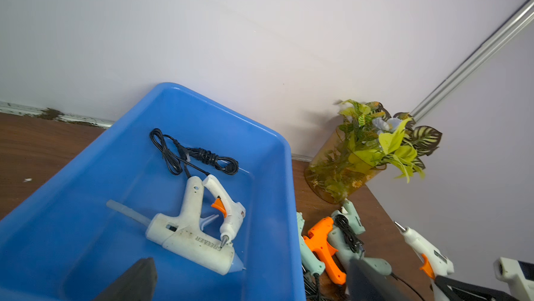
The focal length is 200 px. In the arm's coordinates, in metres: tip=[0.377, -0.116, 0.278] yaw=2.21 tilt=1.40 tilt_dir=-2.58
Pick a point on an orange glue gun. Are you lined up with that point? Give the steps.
Orange glue gun: at (315, 241)
Spot straight below the gripper: below the picture
Error right in the picture ≈ 0.273 m
Error up in the picture ≈ 0.190 m
Picture right, in the arm's axes = (cos(yaw), sin(yaw)) = (cos(2.21), sin(2.21)) = (-0.597, 0.803)
Picture up, in the arm's axes = (-sin(yaw), cos(yaw)) = (-0.803, -0.597)
Move = error right × picture right + error up × picture up = 0.273 × (-0.597, 0.803) + 0.190 × (-0.803, -0.597) = (-0.316, 0.106) m
Goal = tip + move = (0.377, -0.116) + (-0.316, 0.106) = (0.061, -0.010) m
Distance to move = √((-0.316)² + 0.106²) = 0.333 m
Lined up (within 0.02 m)? 0.333 ≥ 0.02, so no
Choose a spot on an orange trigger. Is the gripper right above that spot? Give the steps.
Orange trigger: at (217, 205)
Spot straight below the gripper: below the picture
Error right in the picture ≈ 0.040 m
Error up in the picture ≈ 0.191 m
Picture right, in the arm's axes = (cos(yaw), sin(yaw)) = (cos(2.21), sin(2.21)) = (-0.597, 0.803)
Picture up, in the arm's axes = (-sin(yaw), cos(yaw)) = (-0.803, -0.597)
Move = error right × picture right + error up × picture up = 0.040 × (-0.597, 0.803) + 0.191 × (-0.803, -0.597) = (-0.177, -0.082) m
Goal = tip + move = (0.377, -0.116) + (-0.177, -0.082) = (0.200, -0.198) m
Distance to move = √((-0.177)² + (-0.082)²) = 0.195 m
Lined up (within 0.02 m)? 0.195 ≥ 0.02, so no
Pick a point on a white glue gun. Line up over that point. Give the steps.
White glue gun: at (178, 232)
Spot straight below the gripper: below the picture
Error right in the picture ≈ -0.016 m
Error up in the picture ≈ 0.126 m
Picture right, in the arm's axes = (cos(yaw), sin(yaw)) = (cos(2.21), sin(2.21)) = (-0.597, 0.803)
Picture up, in the arm's axes = (-sin(yaw), cos(yaw)) = (-0.803, -0.597)
Move = error right × picture right + error up × picture up = -0.016 × (-0.597, 0.803) + 0.126 × (-0.803, -0.597) = (-0.092, -0.088) m
Goal = tip + move = (0.377, -0.116) + (-0.092, -0.088) = (0.285, -0.204) m
Distance to move = √((-0.092)² + (-0.088)²) = 0.127 m
Lined up before the move (within 0.02 m)? 0.127 ≥ 0.02, so no
